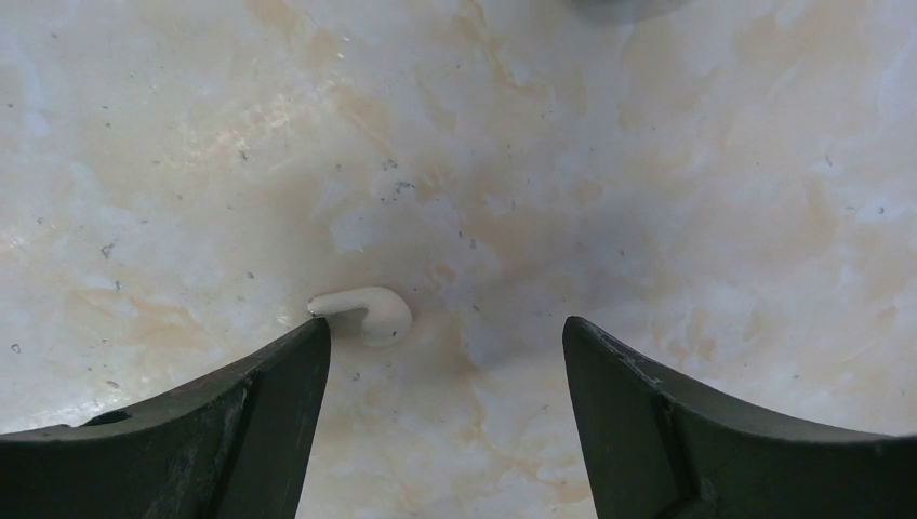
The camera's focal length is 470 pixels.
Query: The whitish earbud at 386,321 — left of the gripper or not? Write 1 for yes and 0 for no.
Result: 1
